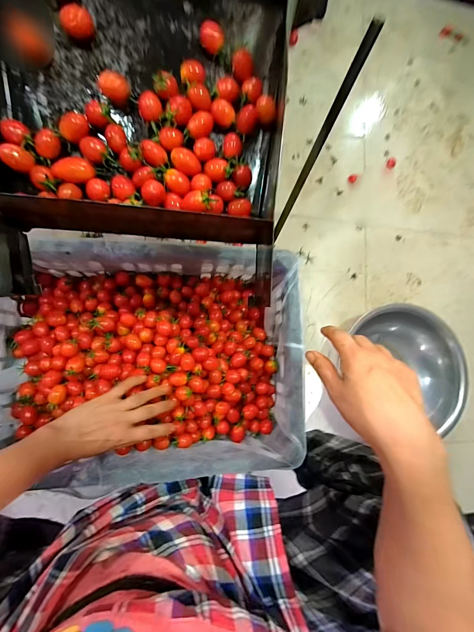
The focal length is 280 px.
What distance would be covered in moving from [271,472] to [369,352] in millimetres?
660

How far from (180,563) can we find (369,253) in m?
0.772

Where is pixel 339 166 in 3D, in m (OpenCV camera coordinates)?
(0.285, -0.413, 0.787)

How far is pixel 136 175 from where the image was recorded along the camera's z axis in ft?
0.990

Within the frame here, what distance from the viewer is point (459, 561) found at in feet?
0.695

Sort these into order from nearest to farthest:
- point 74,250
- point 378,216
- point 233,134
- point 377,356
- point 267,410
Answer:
point 377,356 < point 233,134 < point 74,250 < point 267,410 < point 378,216

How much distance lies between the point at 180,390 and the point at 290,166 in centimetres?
66.7

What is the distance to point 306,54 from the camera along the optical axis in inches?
31.26

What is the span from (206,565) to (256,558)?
0.193 ft

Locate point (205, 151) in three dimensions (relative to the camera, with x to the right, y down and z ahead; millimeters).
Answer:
(-34, -174, 300)

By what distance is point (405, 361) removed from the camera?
737 millimetres

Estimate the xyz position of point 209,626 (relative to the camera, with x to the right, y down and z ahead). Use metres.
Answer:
(-0.021, 0.237, 0.217)

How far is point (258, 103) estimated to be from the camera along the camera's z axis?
0.303 m

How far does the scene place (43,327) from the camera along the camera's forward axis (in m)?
0.456

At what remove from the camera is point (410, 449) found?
214mm

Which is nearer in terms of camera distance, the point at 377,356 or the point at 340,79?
the point at 377,356

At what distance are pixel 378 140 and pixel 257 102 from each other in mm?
694

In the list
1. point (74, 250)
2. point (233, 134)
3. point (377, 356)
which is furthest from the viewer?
point (74, 250)

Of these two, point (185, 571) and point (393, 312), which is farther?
point (393, 312)

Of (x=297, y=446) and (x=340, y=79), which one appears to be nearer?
(x=297, y=446)

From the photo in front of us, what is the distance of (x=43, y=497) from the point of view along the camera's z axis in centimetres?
60.2

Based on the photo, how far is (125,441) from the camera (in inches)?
14.72

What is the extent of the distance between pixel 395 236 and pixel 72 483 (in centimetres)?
90.1
